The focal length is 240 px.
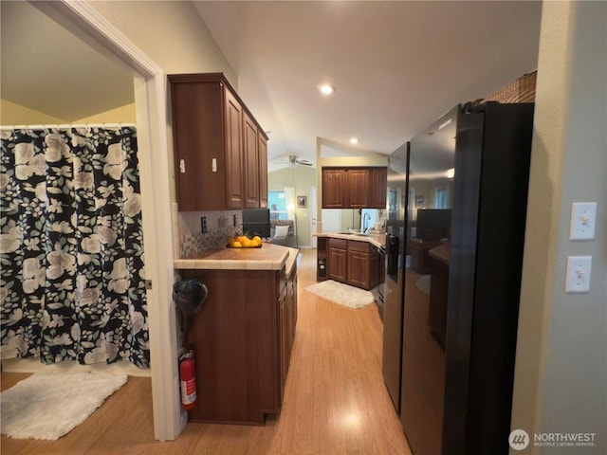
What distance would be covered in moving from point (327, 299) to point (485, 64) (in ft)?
10.3

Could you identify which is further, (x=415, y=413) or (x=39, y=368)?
(x=39, y=368)

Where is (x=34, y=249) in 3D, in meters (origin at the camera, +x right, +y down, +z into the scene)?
(-2.15, 0.18, 1.92)

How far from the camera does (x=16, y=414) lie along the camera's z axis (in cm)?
163

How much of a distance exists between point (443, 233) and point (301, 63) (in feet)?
6.97

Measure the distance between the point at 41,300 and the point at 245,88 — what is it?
2.92 meters

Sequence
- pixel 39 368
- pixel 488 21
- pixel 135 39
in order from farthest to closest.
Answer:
pixel 39 368 → pixel 488 21 → pixel 135 39

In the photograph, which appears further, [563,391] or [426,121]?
[426,121]

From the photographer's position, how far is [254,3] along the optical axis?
1.64 m

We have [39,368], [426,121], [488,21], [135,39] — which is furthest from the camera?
[426,121]

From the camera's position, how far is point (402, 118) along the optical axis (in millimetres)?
3119

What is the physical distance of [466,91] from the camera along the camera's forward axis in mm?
2275

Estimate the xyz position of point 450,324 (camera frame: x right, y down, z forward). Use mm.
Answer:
(600, 395, 976)

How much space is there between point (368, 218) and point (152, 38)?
4.80m

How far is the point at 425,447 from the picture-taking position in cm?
117

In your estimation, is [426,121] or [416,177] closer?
[416,177]

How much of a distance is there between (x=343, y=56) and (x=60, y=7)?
1.85 metres

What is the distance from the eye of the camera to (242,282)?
1.50 metres

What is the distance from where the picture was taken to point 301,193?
8484mm

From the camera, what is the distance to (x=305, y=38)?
1.92 metres

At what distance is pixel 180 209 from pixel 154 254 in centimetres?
32

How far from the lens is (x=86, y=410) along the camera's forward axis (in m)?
1.66

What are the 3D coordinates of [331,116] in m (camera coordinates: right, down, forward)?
(0.40, -1.61, 3.46)
